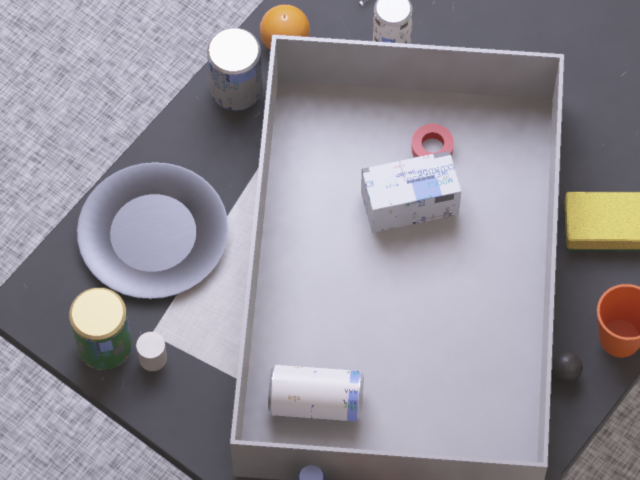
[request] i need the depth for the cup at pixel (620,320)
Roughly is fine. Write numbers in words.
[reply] Ten feet.
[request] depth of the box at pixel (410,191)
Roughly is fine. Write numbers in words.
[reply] Ten feet.
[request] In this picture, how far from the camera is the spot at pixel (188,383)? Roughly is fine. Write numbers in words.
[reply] Ten feet.
